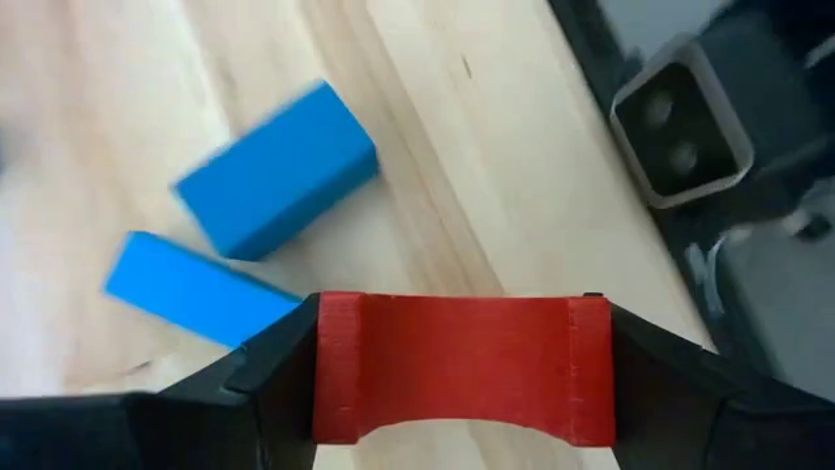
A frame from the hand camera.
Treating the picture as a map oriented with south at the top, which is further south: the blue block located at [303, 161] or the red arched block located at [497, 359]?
the blue block
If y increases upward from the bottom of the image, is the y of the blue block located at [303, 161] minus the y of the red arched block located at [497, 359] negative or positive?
positive
